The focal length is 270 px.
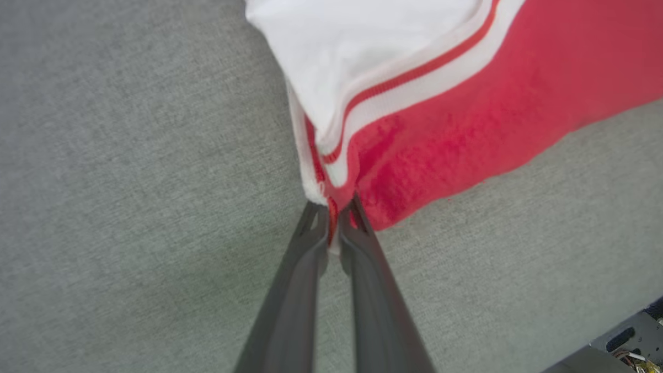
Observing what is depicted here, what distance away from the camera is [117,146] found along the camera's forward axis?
106 mm

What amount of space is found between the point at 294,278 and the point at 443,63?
4.04 inches

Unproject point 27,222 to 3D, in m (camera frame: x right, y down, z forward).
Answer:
(-0.131, 0.016, 0.107)

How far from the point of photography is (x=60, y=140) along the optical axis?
0.10 metres

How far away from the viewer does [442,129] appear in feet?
0.38

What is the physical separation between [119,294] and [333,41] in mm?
142

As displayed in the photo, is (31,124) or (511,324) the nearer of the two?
(31,124)

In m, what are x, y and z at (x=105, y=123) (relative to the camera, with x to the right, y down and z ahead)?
(-0.093, -0.026, 0.104)

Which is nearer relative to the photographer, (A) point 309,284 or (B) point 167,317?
(A) point 309,284

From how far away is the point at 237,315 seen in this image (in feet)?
0.41

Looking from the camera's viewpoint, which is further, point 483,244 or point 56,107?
point 483,244

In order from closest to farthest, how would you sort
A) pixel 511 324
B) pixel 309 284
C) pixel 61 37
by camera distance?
pixel 309 284 → pixel 61 37 → pixel 511 324

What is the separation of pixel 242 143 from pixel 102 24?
0.07 m

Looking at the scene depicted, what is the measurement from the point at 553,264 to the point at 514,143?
76 mm

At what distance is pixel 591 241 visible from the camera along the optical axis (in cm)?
14.6

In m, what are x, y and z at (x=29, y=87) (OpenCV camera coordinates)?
(-0.124, -0.041, 0.099)

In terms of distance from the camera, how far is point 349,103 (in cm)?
10.7

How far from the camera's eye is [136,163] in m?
0.11

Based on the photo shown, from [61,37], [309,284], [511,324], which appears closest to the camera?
[309,284]

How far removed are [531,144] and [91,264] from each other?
20.3 centimetres

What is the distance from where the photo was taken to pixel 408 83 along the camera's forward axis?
0.11 metres

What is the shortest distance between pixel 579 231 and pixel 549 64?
9.0 centimetres

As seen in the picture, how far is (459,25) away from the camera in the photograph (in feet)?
0.36
